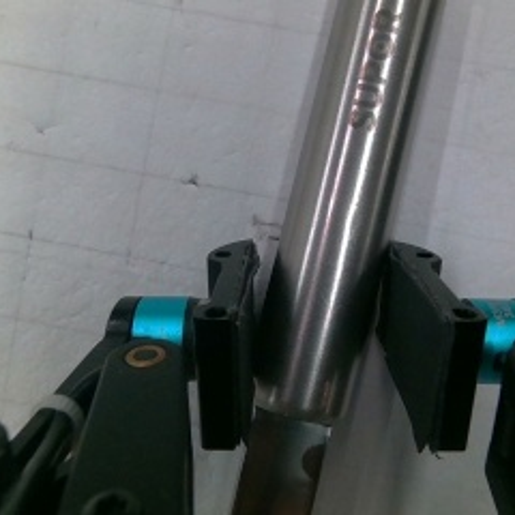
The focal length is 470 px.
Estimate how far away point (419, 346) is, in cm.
7.5
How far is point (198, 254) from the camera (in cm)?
10.9
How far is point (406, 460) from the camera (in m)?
0.110
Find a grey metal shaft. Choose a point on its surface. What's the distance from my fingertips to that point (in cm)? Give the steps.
Where the fingertips would meet: at (314, 288), depth ≈ 11.4 cm
Grey metal shaft: at (320, 299), depth ≈ 8.4 cm
Forward = object depth − fingertip depth = 8.4 − 11.4 = -3.0 cm
Right of the fingertips ≈ -0.1 cm
Down from the fingertips ≈ 0.0 cm
Distance = √(forward² + right² + down²) = √((-3.0)² + (-0.1)² + 0.0²) = 3.0 cm
